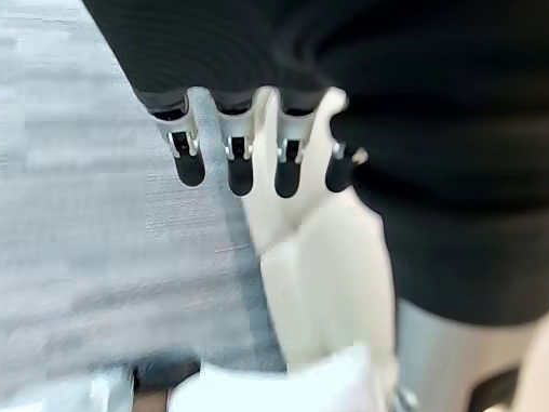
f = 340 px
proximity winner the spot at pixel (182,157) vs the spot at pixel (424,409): The spot at pixel (424,409)
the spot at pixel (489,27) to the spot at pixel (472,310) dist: 4.4cm
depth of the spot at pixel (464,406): 6.6cm
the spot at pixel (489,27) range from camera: 4.4cm
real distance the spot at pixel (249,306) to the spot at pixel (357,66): 62.3cm
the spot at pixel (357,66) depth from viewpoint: 5.7cm
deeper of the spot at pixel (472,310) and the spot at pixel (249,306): The spot at pixel (249,306)
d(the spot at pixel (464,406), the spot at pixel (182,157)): 15.0cm
